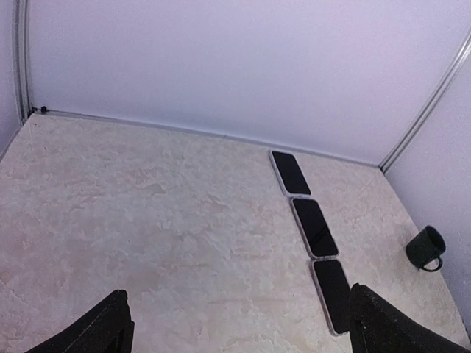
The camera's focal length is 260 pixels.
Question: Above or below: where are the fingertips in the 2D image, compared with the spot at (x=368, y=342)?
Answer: Above.

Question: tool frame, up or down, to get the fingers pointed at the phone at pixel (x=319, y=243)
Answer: Down.

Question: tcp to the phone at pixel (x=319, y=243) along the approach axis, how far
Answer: 32.1 centimetres.

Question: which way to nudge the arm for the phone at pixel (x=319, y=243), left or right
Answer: Right.

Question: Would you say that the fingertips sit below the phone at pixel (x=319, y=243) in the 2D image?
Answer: Yes.

